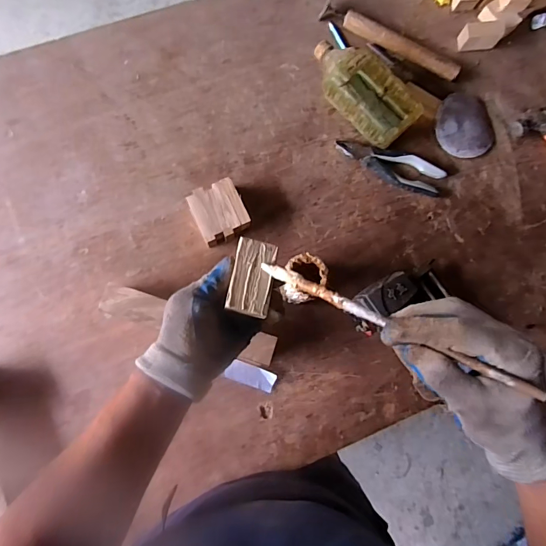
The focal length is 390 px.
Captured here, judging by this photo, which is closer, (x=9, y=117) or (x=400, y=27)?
(x=9, y=117)

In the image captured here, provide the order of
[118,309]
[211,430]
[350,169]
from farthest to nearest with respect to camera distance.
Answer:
[350,169] > [211,430] > [118,309]

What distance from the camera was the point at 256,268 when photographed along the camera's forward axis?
42.6cm

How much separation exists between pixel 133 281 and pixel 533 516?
569 mm

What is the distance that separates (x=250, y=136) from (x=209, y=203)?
0.16 meters

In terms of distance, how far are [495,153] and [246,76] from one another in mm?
473

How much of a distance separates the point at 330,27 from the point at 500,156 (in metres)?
0.39

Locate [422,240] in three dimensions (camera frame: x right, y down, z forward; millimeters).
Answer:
(254, -57, 677)

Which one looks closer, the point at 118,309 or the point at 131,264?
the point at 118,309

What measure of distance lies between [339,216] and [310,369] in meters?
0.26

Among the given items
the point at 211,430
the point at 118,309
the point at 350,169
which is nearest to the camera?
the point at 118,309

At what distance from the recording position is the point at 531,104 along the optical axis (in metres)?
0.75

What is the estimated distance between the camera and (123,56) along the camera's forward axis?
67.5 cm

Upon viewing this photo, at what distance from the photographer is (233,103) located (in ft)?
2.26

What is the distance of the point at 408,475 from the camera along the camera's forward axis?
52.98 inches

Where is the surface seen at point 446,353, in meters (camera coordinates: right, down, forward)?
(0.137, 0.064, 0.317)

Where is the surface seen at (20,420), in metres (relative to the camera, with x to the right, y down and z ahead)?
(-0.375, 0.217, 0.580)

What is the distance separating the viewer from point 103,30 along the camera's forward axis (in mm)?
673

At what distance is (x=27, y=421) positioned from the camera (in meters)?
0.58

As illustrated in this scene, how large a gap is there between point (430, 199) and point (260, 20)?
44.9 cm

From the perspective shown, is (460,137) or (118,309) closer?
(118,309)

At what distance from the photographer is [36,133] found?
2.137 feet

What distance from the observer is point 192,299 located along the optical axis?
402 millimetres
